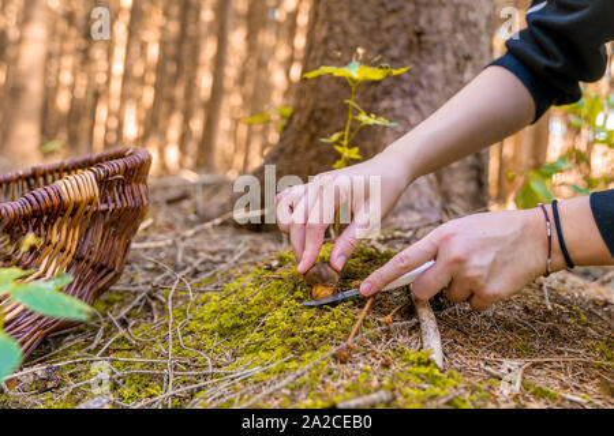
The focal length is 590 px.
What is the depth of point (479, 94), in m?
0.627
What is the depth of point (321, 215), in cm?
53.1
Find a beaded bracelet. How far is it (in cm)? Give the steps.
Pixel: (550, 239)
Endpoints: (545, 205), (550, 274)
Size in pixels = √((550 - 545)² + (274 - 205)²) = 69 px
Physical size ≈ 5.9 cm
Distance = focal length × physical size / size in pixels = 590 × 5.9 / 69 = 50.4 cm
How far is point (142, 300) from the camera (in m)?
0.718
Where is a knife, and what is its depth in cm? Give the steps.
Pixel: (356, 292)
Endpoints: (302, 305), (434, 263)
Size in pixels = √((434 - 302)² + (305 - 263)²) = 139 px
Physical size ≈ 12.1 cm
Distance = focal length × physical size / size in pixels = 590 × 12.1 / 139 = 51.4 cm
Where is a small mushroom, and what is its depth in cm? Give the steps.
Pixel: (322, 281)
Endpoints: (321, 299), (322, 263)
Size in pixels = √((322 - 321)² + (299 - 263)²) = 36 px
Physical size ≈ 3.3 cm
Distance = focal length × physical size / size in pixels = 590 × 3.3 / 36 = 54.1 cm
